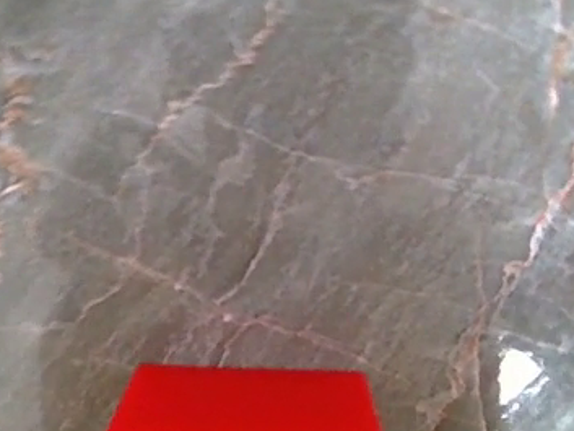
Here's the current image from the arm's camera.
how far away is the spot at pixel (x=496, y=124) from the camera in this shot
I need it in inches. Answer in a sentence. The camera is 3.1 inches from the spot at pixel (x=496, y=124).
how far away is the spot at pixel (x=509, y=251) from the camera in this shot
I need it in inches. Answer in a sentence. The camera is 3.3 inches from the spot at pixel (x=509, y=251).
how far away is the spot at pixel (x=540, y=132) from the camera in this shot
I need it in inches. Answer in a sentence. The camera is 3.1 inches from the spot at pixel (x=540, y=132).
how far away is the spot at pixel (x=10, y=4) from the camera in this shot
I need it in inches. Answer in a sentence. The camera is 3.0 inches from the spot at pixel (x=10, y=4).
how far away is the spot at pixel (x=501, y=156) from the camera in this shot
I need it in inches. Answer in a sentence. The camera is 3.2 inches from the spot at pixel (x=501, y=156).
